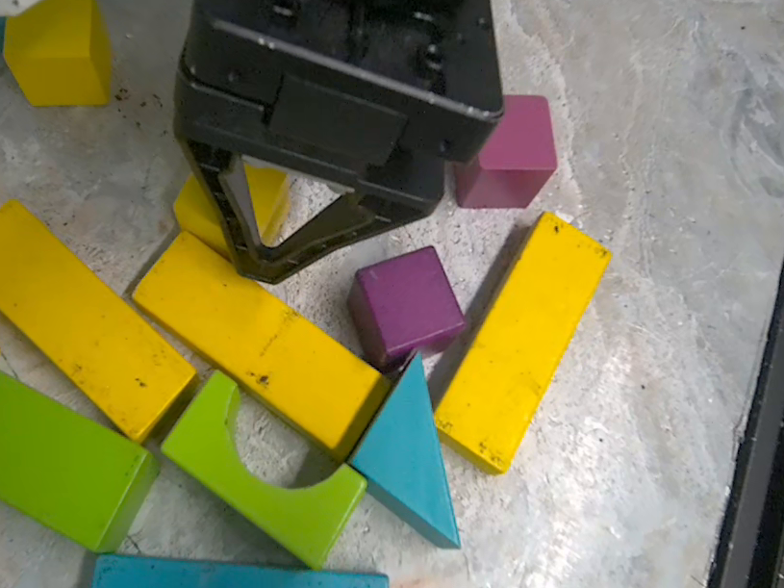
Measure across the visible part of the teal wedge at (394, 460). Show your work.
Real span ~ 2.7 cm
Edge pixels: (355, 469), (441, 451)
Apparent span = sqrt((441 - 355)**2 + (469 - 451)**2) = 88 px
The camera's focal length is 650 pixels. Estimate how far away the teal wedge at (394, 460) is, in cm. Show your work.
Distance = focal length * real span / apparent span = 650 * 2.7 / 88 = 19.9 cm
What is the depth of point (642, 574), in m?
0.220
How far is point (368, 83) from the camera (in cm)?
12.8
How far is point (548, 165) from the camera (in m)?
0.233
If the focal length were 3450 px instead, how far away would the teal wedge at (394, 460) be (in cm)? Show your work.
Distance = focal length * real span / apparent span = 3450 * 2.7 / 88 = 105.9 cm
